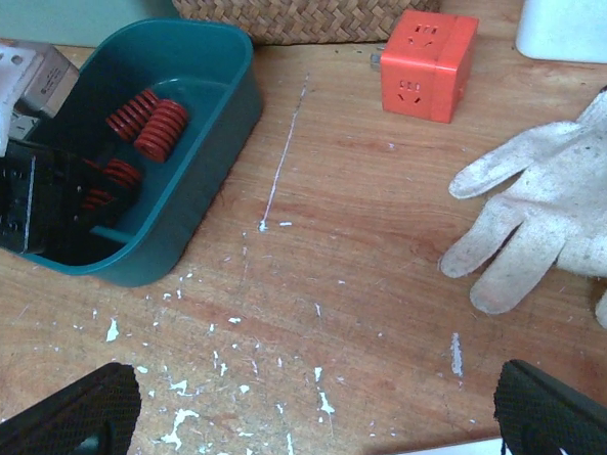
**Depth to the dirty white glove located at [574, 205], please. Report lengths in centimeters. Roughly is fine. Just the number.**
26

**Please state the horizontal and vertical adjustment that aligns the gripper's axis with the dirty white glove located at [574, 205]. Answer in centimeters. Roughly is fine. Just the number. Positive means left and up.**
(-17, -2)

